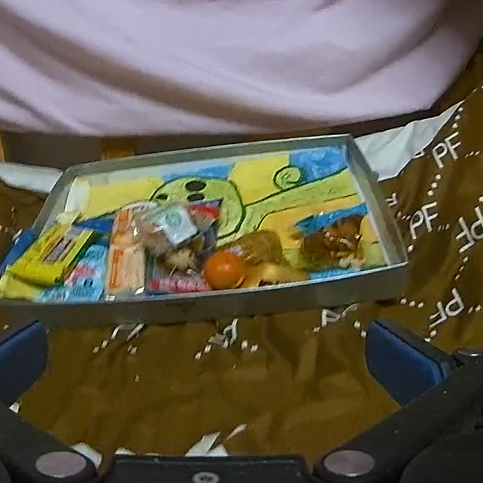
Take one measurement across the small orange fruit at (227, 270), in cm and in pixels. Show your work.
Actual span ≈ 3.4 cm
Endpoints: (203, 270), (246, 270)
Span in the image = 246 − 203 = 43 px
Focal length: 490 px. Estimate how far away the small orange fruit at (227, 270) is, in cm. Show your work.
Distance = focal length × actual span ÷ span in the image = 490 × 3.4 ÷ 43 = 38.7 cm
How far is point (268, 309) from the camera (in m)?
0.39
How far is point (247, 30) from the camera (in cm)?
59.5
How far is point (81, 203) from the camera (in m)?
0.59
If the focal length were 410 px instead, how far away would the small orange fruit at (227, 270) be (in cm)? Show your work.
Distance = focal length × actual span ÷ span in the image = 410 × 3.4 ÷ 43 = 32.4 cm
